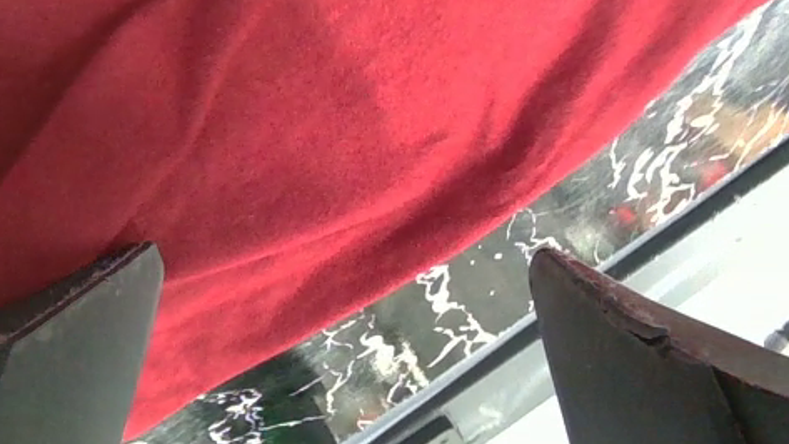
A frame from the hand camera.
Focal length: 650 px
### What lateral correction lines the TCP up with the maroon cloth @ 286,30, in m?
Left: 0.013 m

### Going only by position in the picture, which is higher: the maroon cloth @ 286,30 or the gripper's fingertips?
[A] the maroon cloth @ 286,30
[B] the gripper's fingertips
A

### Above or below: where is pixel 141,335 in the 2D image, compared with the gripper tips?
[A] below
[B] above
A

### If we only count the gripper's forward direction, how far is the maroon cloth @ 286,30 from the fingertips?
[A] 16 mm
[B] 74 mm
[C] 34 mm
C

